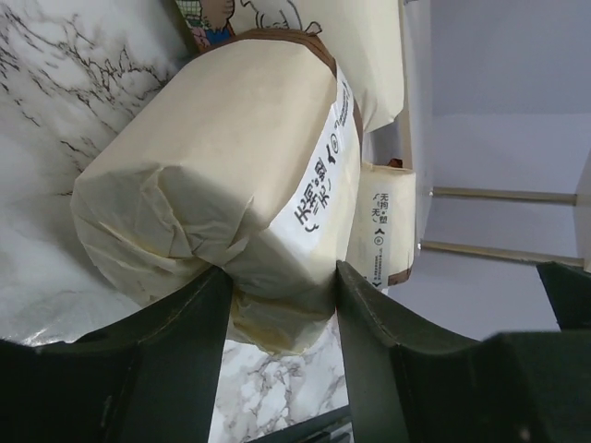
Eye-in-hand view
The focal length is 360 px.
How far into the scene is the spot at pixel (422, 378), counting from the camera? about 4.8 centimetres
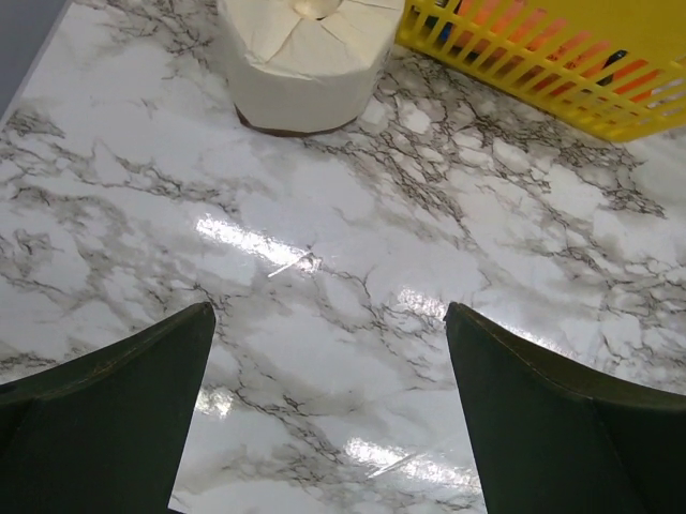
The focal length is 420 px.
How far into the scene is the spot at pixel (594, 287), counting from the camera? about 37.6 centimetres
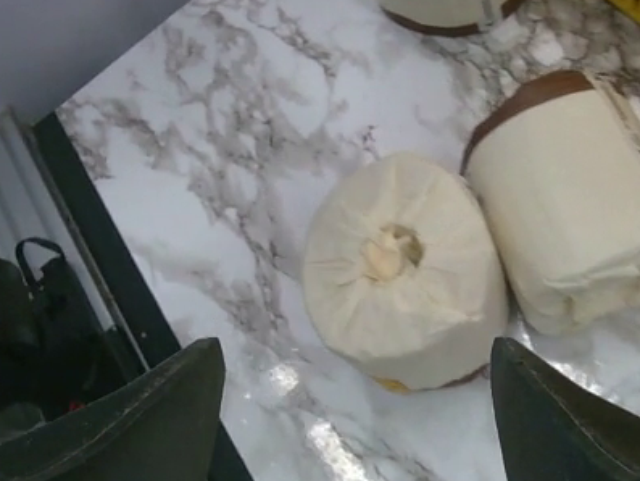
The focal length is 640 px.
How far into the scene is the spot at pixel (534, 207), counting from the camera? about 31.7 centimetres
